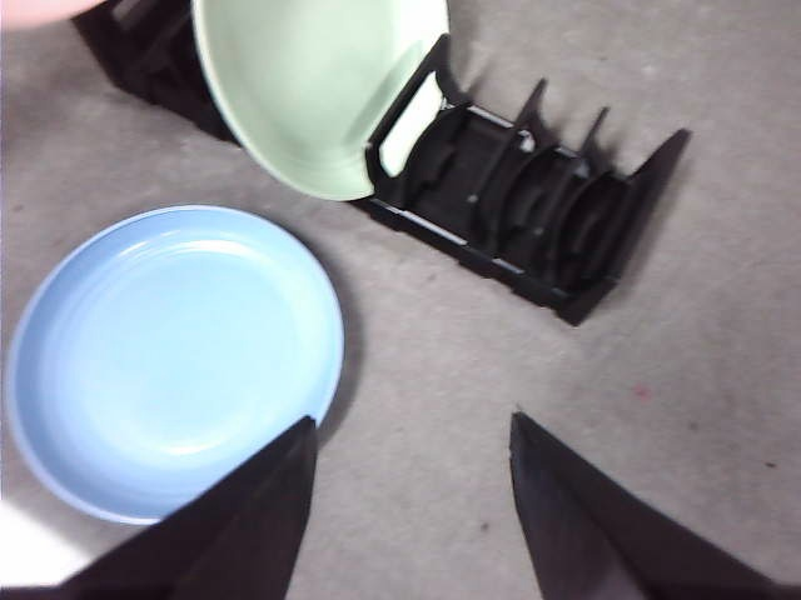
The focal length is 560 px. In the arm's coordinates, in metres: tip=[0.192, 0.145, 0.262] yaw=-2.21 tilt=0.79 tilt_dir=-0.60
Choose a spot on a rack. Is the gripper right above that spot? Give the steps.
Rack: at (526, 213)
Where the gripper would land: (423, 509)
Error right in the picture ≈ 0.073 m
Error up in the picture ≈ 0.197 m
Picture right, in the arm's axes = (cos(yaw), sin(yaw)) = (cos(-2.21), sin(-2.21)) = (-0.597, -0.803)
Picture up, in the arm's axes = (-sin(yaw), cos(yaw)) = (0.803, -0.597)
Move = error right × picture right + error up × picture up = 0.073 × (-0.597, -0.803) + 0.197 × (0.803, -0.597) = (0.115, -0.176) m
Target = tip + move = (0.192, 0.145) + (0.115, -0.176) = (0.307, -0.031) m
Distance to move = √(0.115² + (-0.176)²) = 0.210 m
Lined up (within 0.02 m)? 0.210 ≥ 0.02, so no
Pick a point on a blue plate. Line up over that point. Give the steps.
Blue plate: at (169, 356)
Where the gripper would land: (423, 509)
Error right in the picture ≈ -0.163 m
Error up in the picture ≈ 0.089 m
Picture right, in the arm's axes = (cos(yaw), sin(yaw)) = (cos(-2.21), sin(-2.21)) = (-0.597, -0.803)
Picture up, in the arm's axes = (-sin(yaw), cos(yaw)) = (0.803, -0.597)
Move = error right × picture right + error up × picture up = -0.163 × (-0.597, -0.803) + 0.089 × (0.803, -0.597) = (0.169, 0.078) m
Target = tip + move = (0.192, 0.145) + (0.169, 0.078) = (0.361, 0.223) m
Distance to move = √(0.169² + 0.078²) = 0.186 m
Already lined up (within 0.02 m)? 0.186 ≥ 0.02, so no
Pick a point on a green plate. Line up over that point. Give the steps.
Green plate: at (319, 81)
Where the gripper would land: (423, 509)
Error right in the picture ≈ -0.069 m
Error up in the picture ≈ 0.261 m
Picture right, in the arm's axes = (cos(yaw), sin(yaw)) = (cos(-2.21), sin(-2.21)) = (-0.597, -0.803)
Picture up, in the arm's axes = (-sin(yaw), cos(yaw)) = (0.803, -0.597)
Move = error right × picture right + error up × picture up = -0.069 × (-0.597, -0.803) + 0.261 × (0.803, -0.597) = (0.251, -0.100) m
Target = tip + move = (0.192, 0.145) + (0.251, -0.100) = (0.443, 0.045) m
Distance to move = √(0.251² + (-0.100)²) = 0.270 m
Already lined up (within 0.02 m)? 0.270 ≥ 0.02, so no
